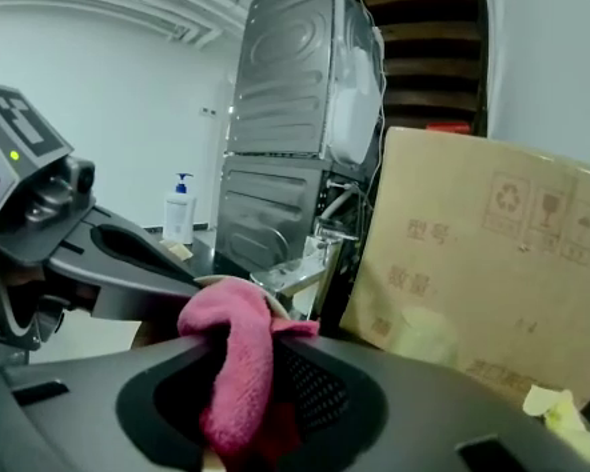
Which would the camera see as farther away: the spot at pixel column 250, row 260 or the cloth seen at column 238, row 362?
The spot at pixel column 250, row 260, by depth.
Give me the depth of the spot at pixel column 211, row 84. Use inches.
Roughly 73.4 in from the viewpoint.
Between the spot at pixel column 319, row 71 and the spot at pixel column 367, row 311, which is further from where the shot was taken?
The spot at pixel column 319, row 71 lies farther out.
How far from the camera would you say the spot at pixel column 142, row 76 is? Use inches.
About 49.8 in from the camera.
